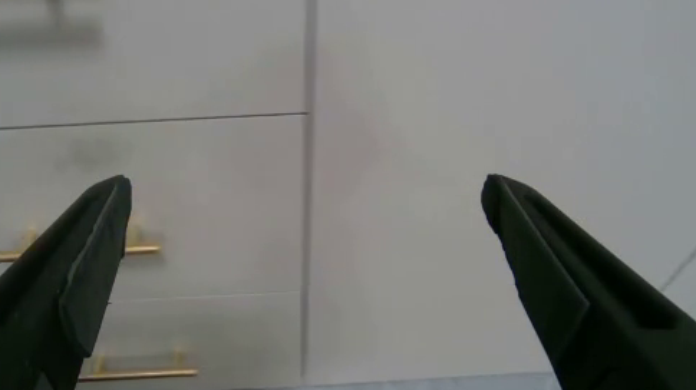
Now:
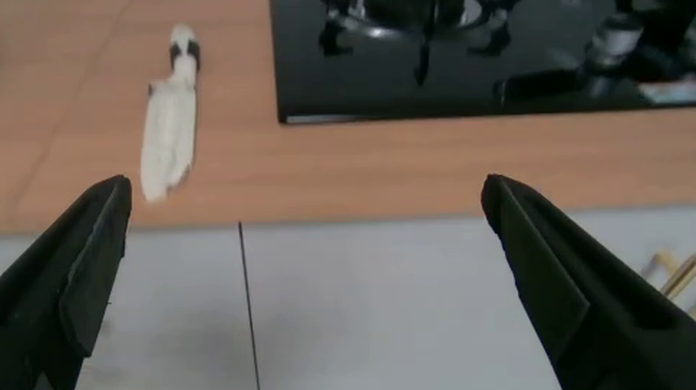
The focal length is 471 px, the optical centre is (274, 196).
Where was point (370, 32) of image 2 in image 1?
out of view
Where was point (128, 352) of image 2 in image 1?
[113, 124]
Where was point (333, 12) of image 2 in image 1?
out of view
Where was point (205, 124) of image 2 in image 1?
out of view
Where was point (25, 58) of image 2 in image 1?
out of view
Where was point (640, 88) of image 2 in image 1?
out of view
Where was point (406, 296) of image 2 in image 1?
out of view
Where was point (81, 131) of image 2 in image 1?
out of view
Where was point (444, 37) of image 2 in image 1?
out of view
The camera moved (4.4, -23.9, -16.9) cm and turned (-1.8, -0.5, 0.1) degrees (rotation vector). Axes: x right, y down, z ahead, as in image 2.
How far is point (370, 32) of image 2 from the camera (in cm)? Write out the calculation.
Same point in image 1: out of view, so can't triangulate
Depth: about 52.9 cm
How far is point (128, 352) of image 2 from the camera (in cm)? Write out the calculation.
Same point in image 1: (113, 124)
Lens distortion: small
With the camera's turn undone = (113, 124) rotated by (1.8, 0.5, -0.1) degrees = (117, 109)
Parallax in y = 109 - 352 = -243 px
Pixels from centre = 109 - 196 = -87 px
Depth = (focal length * move down - pixels from centre * move ahead) / parallax = (471 * (-23.9) - (-87) * (-16.9)) / (-243) = (-11256.9 - 1470.3) / (-243) = -12727.2 / (-243) = 52.4 cm
